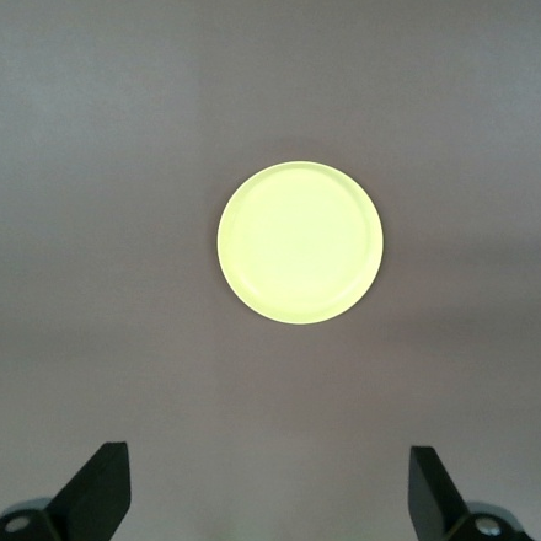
Prompt: What vertical jog, in the tool frame, puts the fingertips in line with the yellow plate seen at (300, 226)? Answer in a sentence.
Response: That's 8.1 centimetres up, gripper frame.

Prompt: remaining TCP advance to the yellow plate? Tell me briefly.
Response: 39.2 centimetres forward.

